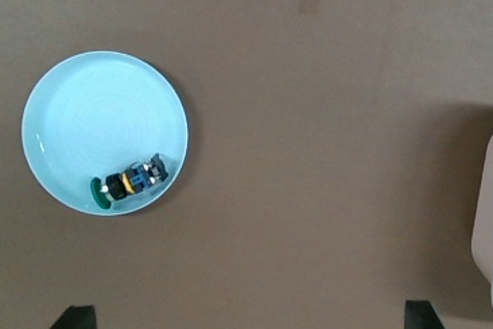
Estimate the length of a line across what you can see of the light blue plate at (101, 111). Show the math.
Real size ≈ 18.5 cm
Opposite edges: (22, 133), (187, 133)
Size in pixels = 187 − 22 = 165 px
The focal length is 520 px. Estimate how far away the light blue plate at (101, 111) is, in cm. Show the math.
Distance = focal length × real size / size in pixels = 520 × 18.5 / 165 = 58.3 cm
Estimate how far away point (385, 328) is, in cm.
62.2
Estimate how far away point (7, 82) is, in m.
0.59
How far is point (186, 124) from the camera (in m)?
0.58
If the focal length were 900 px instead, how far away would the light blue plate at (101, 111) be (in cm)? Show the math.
Distance = focal length × real size / size in pixels = 900 × 18.5 / 165 = 100.9 cm
